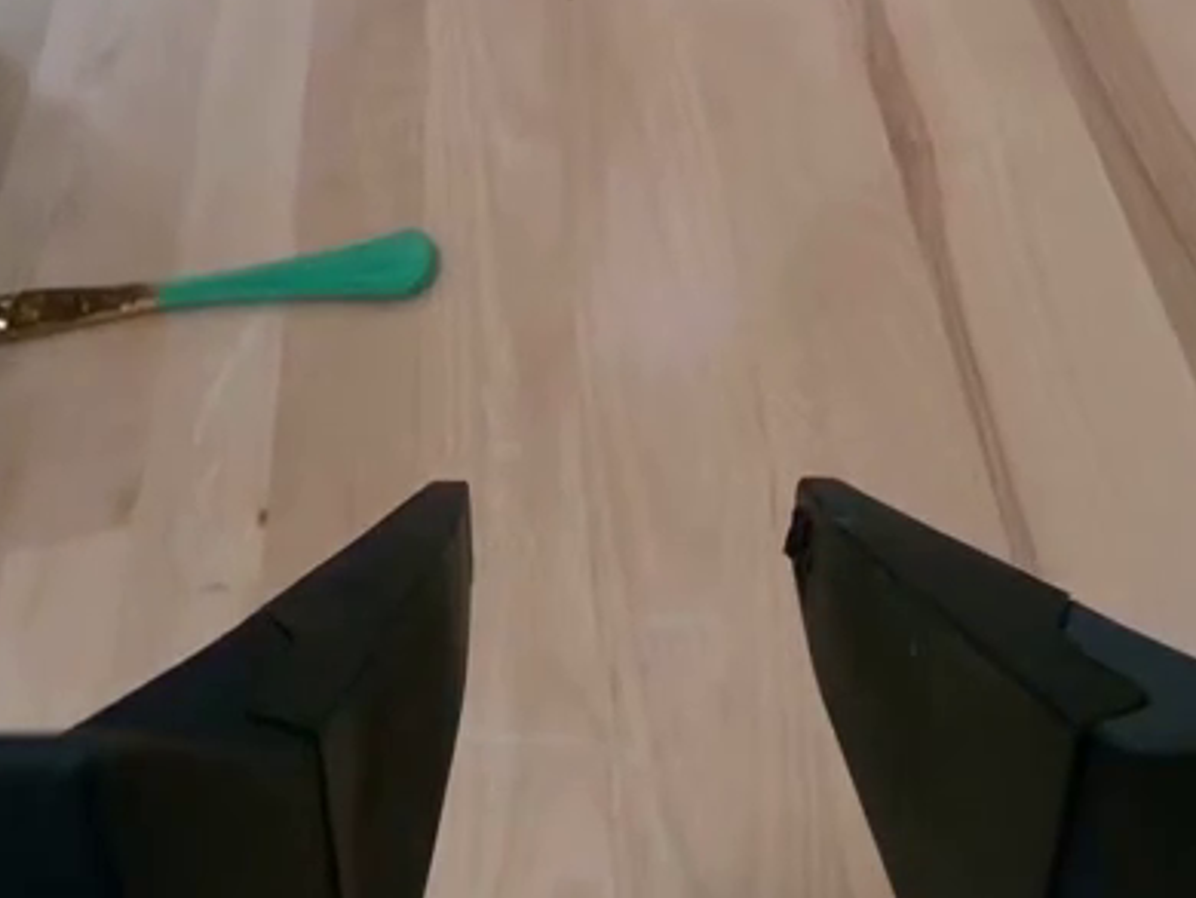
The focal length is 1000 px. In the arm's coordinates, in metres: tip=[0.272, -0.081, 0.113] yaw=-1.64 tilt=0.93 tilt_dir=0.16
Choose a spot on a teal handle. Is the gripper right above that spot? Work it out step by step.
Teal handle: at (387, 268)
Spot straight below the gripper: (766, 742)
Offset right in the picture ≈ -0.097 m
Offset up in the picture ≈ 0.141 m
Picture right, in the arm's axes = (cos(yaw), sin(yaw)) = (cos(-1.64), sin(-1.64)) = (-0.069, -0.998)
Picture up, in the arm's axes = (-sin(yaw), cos(yaw)) = (0.998, -0.069)
Move = offset right × picture right + offset up × picture up = -0.097 × (-0.069, -0.998) + 0.141 × (0.998, -0.069) = (0.147, 0.087) m
Target = tip + move = (0.272, -0.081) + (0.147, 0.087) = (0.419, 0.006) m
Distance to move = √(0.147² + 0.087²) = 0.171 m
Lined up (within 0.02 m)? 0.171 ≥ 0.02, so no
